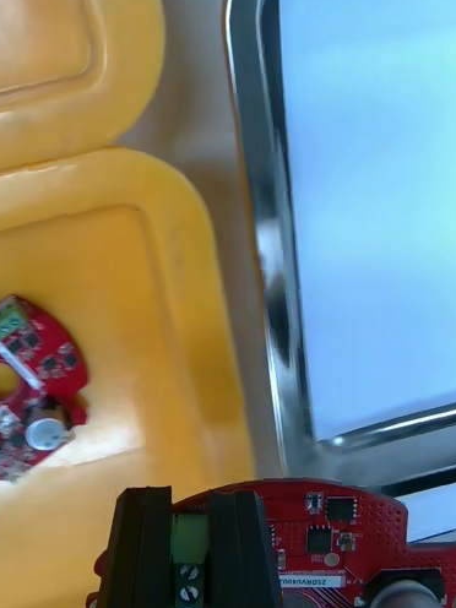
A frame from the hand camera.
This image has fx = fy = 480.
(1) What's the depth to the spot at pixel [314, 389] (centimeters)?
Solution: Approximately 25.0cm.
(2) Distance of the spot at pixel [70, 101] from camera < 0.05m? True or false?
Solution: false
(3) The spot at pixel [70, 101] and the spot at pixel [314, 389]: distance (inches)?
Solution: Roughly 7.2in in a straight line.
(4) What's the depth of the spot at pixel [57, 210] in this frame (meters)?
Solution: Maybe 0.124m.
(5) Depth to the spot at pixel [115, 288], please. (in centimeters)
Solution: I'd say 20.6cm.
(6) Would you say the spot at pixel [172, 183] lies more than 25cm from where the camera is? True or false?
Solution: false
